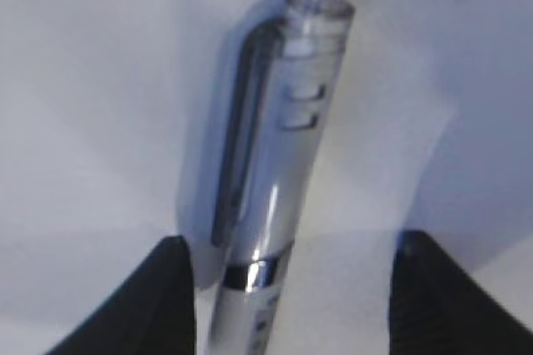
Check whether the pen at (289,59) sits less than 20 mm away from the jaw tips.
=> No
